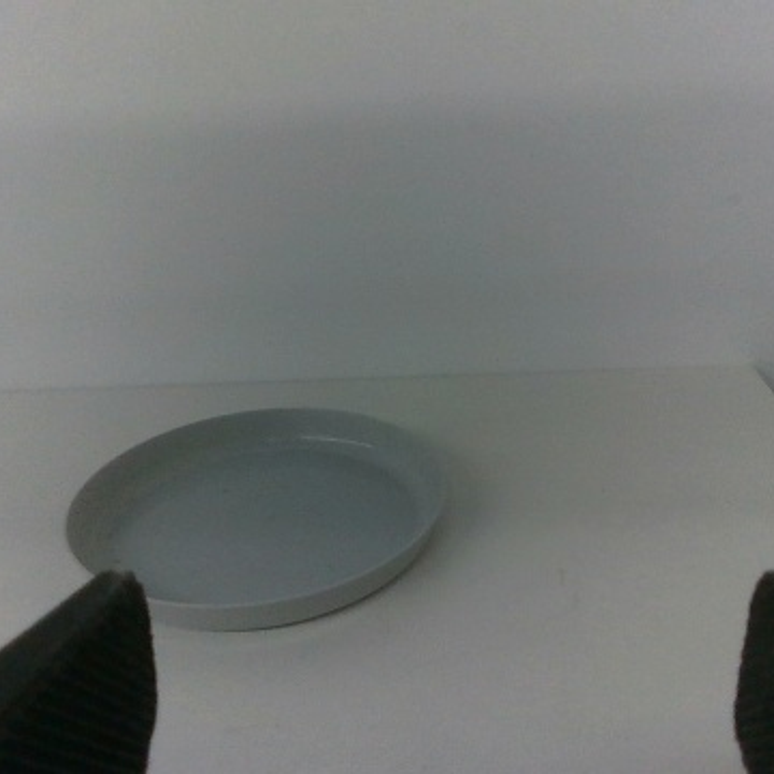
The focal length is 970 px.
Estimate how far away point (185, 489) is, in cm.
51.7
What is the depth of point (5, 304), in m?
0.654
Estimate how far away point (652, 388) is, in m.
0.629
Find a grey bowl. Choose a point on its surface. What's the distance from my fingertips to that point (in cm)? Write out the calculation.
Where the fingertips would meet: at (450, 644), depth ≈ 11.9 cm
Grey bowl: at (259, 517), depth ≈ 49.4 cm
Forward = object depth − fingertip depth = 49.4 − 11.9 = 37.5 cm
Right of the fingertips ≈ -7.6 cm
Down from the fingertips ≈ 3.6 cm
Straight-line distance = √(forward² + right² + down²) = √(37.5² + (-7.6)² + 3.6²) = 38.4 cm
